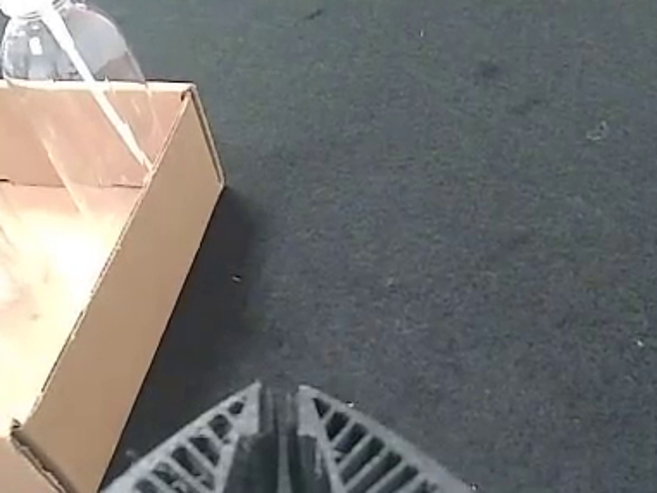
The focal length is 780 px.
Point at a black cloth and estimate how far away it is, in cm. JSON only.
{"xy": [576, 235], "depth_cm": 28.1}
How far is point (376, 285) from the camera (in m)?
0.281
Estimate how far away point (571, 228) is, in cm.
28.4
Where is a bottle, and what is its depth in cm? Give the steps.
Position in the image: (73, 71)
Edge pixels: (5, 79), (111, 20)
Apparent size = sqrt((111 - 5)^2 + (79 - 20)^2) = 121 px
Physical size: about 3.8 cm
Depth = focal length * physical size / apparent size = 780 * 3.8 / 121 = 24.5 cm
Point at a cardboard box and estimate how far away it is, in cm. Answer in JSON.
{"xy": [38, 459], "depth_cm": 21.7}
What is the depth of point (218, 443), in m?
0.116
